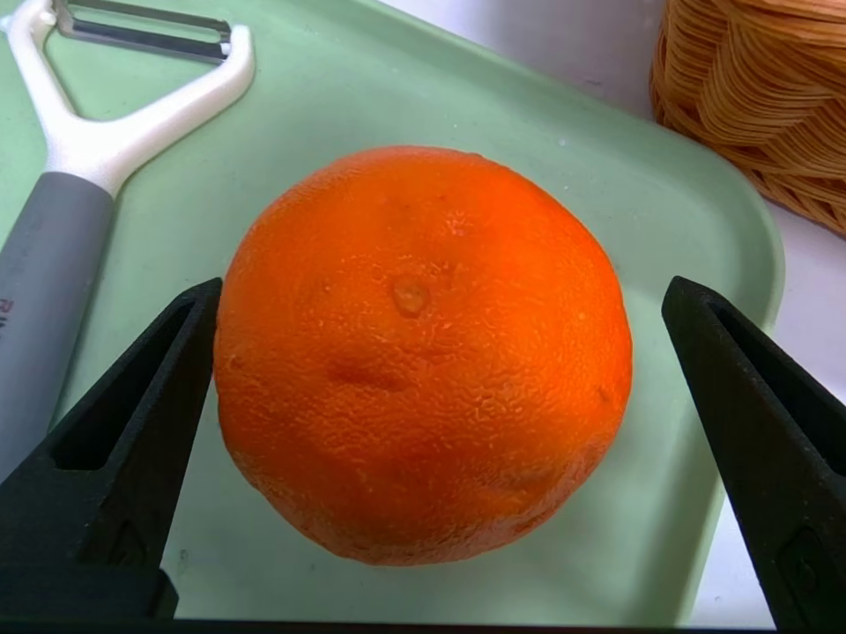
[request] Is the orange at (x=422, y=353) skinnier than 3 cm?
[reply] Nope
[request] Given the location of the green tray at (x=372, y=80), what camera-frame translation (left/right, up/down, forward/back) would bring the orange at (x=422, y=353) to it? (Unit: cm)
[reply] left 1.0 / up 7.4 / forward 9.1
